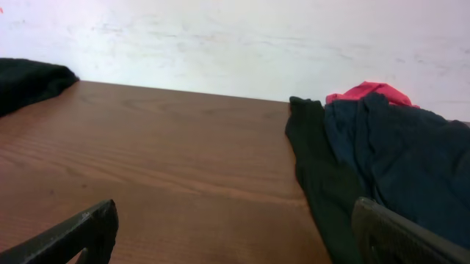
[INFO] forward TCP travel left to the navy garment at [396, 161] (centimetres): 19.8
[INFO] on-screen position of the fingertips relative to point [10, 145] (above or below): below
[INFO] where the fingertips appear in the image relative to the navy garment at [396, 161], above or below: below
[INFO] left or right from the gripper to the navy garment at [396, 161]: right
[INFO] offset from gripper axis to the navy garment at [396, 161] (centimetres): 21.6 right; 9.6 down
